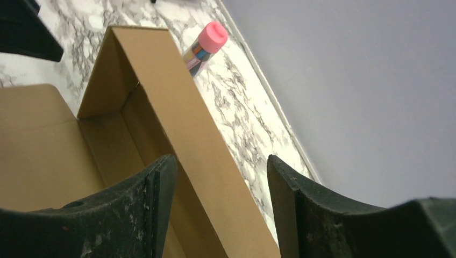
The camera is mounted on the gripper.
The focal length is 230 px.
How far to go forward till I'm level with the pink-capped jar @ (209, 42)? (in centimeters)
27.5 centimeters
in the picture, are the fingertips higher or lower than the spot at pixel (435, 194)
higher
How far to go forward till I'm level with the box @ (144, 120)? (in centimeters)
13.5 centimeters
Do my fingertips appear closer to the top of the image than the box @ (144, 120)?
no
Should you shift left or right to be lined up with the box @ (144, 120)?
left
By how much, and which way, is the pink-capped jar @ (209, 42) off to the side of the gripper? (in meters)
0.026 meters left
